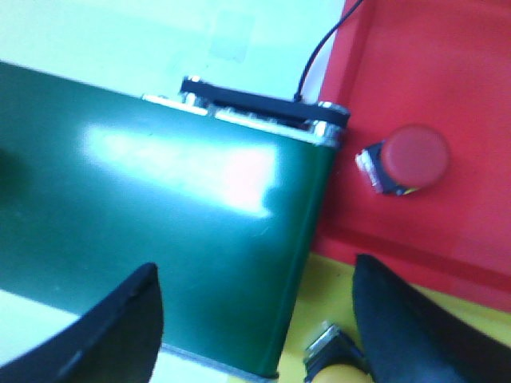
Measured along the approach axis, the fingertips are short of the red tray @ [423, 61] by 22 centimetres.
To be level with the yellow button @ [346, 371], the gripper must still advance 8 centimetres.
The TCP must translate sideways to align with the red tray @ [423, 61], by 13 centimetres to the right.
Measured sideways from the fingers, the position of the yellow button @ [346, 371] is 5 centimetres to the right.
